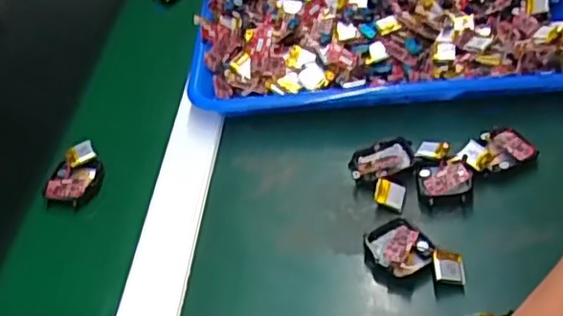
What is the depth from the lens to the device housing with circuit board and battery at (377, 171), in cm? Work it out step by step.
Opposite edges: (397, 137), (397, 213)
Real size across the view ≈ 5.6 cm
Size in the image = 213 - 137 = 76 px
Focal length ≈ 650 px
Distance = focal length · real size / size in the image = 650 · 5.6 / 76 = 47.9 cm
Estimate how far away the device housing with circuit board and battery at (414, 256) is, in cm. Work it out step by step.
Opposite edges: (373, 229), (463, 287)
Real size across the view ≈ 7.0 cm
Size in the image = √((463 - 373)² + (287 - 229)²) = 107 px
Distance = focal length · real size / size in the image = 650 · 7.0 / 107 = 42.5 cm
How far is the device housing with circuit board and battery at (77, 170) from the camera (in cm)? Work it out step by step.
Opposite edges: (90, 141), (47, 205)
Real size across the view ≈ 6.0 cm
Size in the image = √((90 - 47)² + (205 - 141)²) = 77 px
Distance = focal length · real size / size in the image = 650 · 6.0 / 77 = 50.6 cm
